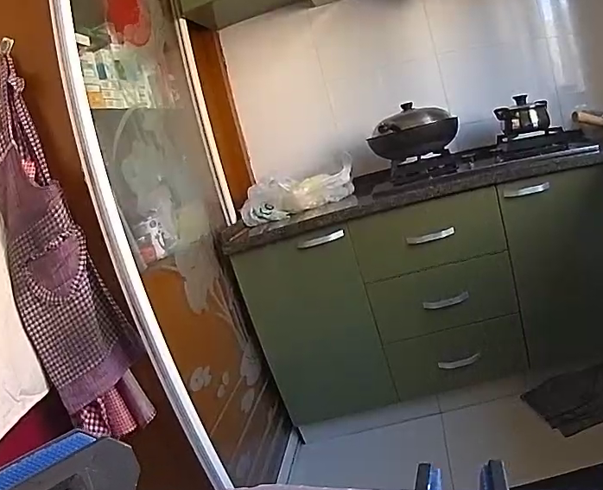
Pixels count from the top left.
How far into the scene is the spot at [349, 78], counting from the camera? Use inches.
81.9 in or so.
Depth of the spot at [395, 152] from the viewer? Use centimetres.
Its depth is about 179.3 cm.
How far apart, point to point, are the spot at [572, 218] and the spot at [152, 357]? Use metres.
My estimate is 1.283 m.
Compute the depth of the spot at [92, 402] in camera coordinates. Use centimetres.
Its depth is about 125.2 cm.
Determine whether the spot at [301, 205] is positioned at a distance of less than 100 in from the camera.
yep
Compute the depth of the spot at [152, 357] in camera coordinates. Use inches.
Somewhere near 47.6 in.
